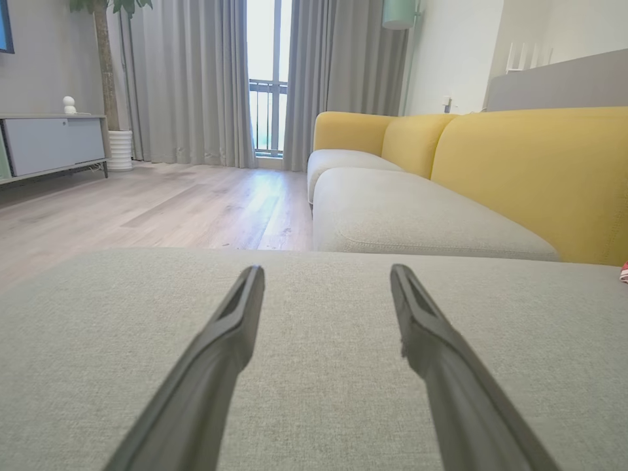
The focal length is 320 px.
From the camera's point of view, is the spot at pixel <410, 390> more than 0.1 metres away? True or false? True
From the camera's point of view, is the spot at pixel <533, 105> more than 3 metres away? True or false? False
From the camera's point of view, is the spot at pixel <388, 125> more than 2 metres away? True or false? True
From the camera's point of view, is the spot at pixel <481, 127> more than 0.6 metres away? True or false? True
From the camera's point of view, is the spot at pixel <581, 19> more than 0.57 metres away? True or false? True
From the camera's point of view, is the spot at pixel <445, 354> more than 0.04 metres away? True or false? True
What's the camera depth reading for the spot at pixel <203, 144> (metres)? Round it. 3.7
Measure the straight-line distance from the spot at pixel <581, 19> to the spot at pixel <388, 125>. Use metres. Round it. 1.4
